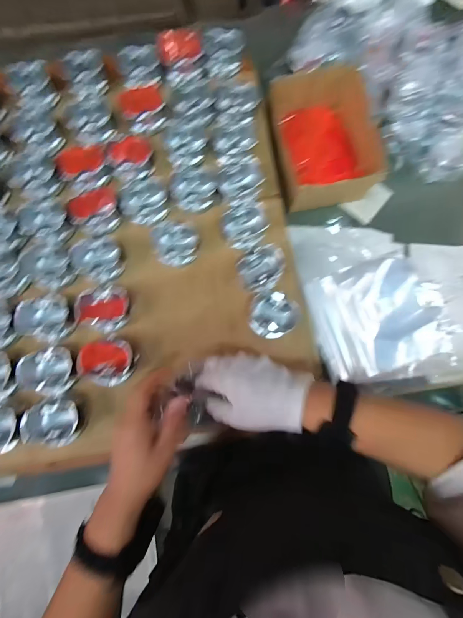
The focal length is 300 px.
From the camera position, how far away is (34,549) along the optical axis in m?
1.12

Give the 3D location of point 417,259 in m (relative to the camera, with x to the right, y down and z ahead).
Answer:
(0.348, -0.092, 0.568)

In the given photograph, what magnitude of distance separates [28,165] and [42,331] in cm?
25.3

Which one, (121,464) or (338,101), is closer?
(121,464)

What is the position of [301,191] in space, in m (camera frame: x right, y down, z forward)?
(0.113, -0.190, 0.493)

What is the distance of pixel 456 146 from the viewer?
53.7 cm

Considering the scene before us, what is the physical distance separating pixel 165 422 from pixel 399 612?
248 millimetres

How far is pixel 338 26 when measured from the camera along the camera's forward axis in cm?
55.6

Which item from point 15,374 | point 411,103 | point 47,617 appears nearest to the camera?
point 47,617

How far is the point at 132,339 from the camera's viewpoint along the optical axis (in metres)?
0.46

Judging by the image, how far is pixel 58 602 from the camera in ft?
1.00

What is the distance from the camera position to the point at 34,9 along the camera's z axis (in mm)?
1309

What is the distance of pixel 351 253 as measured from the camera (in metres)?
0.56

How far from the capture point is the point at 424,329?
534 millimetres

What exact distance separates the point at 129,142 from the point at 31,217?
0.19 metres

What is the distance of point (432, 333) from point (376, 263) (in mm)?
154

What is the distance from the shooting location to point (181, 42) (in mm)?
503

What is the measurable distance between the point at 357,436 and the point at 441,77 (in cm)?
59.5

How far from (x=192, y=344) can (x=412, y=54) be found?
62.6 centimetres

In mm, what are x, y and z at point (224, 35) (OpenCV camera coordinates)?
(-12, -455, 507)

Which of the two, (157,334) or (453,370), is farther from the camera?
(453,370)

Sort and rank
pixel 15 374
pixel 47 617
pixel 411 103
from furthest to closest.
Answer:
pixel 411 103 → pixel 15 374 → pixel 47 617

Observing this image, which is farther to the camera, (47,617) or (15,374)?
(15,374)
